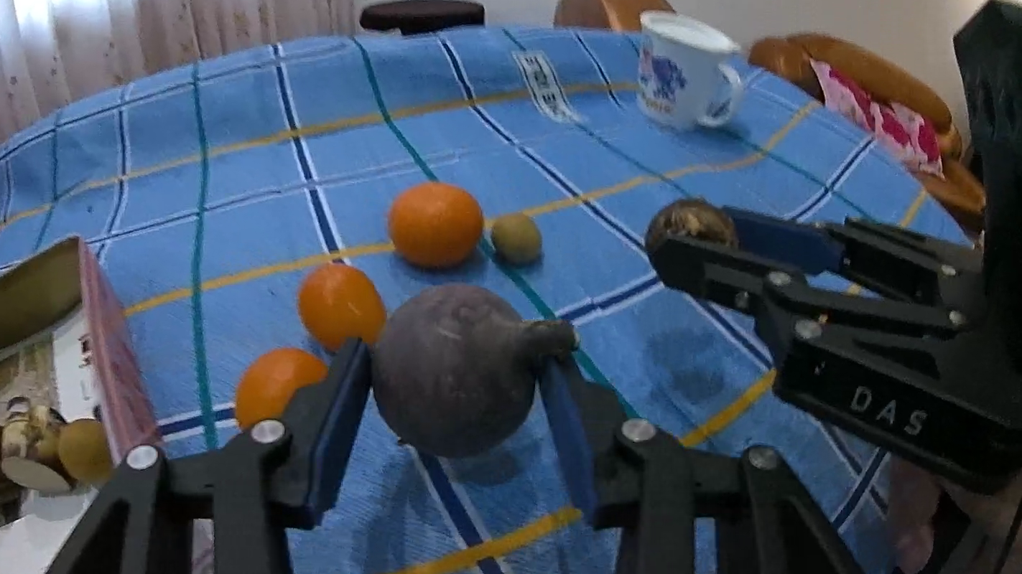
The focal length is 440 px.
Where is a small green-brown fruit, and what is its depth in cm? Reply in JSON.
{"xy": [517, 237], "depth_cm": 22.0}
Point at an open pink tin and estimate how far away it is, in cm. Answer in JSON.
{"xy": [108, 356], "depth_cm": 12.3}
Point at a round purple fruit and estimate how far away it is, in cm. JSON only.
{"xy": [456, 377], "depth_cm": 10.1}
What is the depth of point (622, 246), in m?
0.234
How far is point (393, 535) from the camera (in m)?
0.118
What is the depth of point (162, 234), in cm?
23.7
